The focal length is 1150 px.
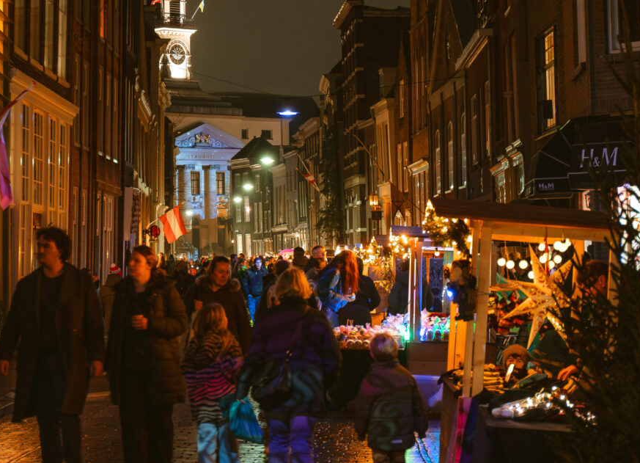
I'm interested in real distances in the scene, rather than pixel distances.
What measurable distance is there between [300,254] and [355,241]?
47.3 meters

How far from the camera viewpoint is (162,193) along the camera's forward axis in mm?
62480

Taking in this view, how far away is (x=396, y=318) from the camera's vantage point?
15.5m

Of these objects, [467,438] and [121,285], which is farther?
[121,285]

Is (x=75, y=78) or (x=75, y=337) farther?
(x=75, y=78)

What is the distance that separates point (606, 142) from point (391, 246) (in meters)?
20.8

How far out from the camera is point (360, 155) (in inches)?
2567

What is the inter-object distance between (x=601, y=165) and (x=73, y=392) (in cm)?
496

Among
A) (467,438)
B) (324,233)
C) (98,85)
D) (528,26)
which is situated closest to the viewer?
(467,438)

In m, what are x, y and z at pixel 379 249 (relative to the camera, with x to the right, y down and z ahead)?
(1.50, 0.46, 28.93)

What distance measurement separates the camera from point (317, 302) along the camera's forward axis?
15.8 meters

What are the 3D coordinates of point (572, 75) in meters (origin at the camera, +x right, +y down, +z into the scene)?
(4.51, -2.78, 20.26)

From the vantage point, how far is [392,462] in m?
7.74

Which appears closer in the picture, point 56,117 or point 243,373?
point 243,373

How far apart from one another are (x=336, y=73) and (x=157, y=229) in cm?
3215

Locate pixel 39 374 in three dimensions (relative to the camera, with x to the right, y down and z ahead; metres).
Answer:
(-2.17, 1.10, 8.96)

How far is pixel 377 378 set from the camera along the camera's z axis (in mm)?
7878

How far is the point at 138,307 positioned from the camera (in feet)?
29.0

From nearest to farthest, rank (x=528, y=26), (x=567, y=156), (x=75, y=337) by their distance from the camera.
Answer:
(x=75, y=337) → (x=567, y=156) → (x=528, y=26)

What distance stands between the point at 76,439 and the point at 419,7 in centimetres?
3777

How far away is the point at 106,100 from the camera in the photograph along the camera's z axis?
34.6 metres

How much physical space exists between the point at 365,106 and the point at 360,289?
50.2 meters

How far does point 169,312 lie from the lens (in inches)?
351
